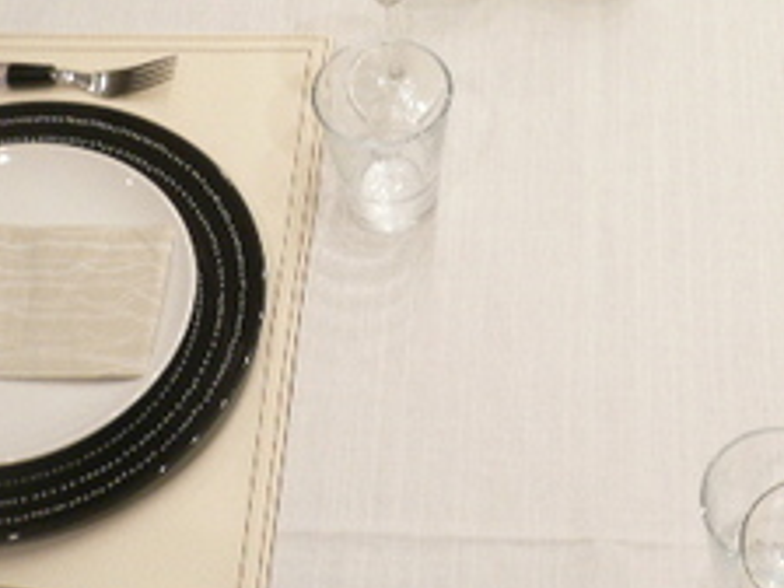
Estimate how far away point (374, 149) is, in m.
1.034
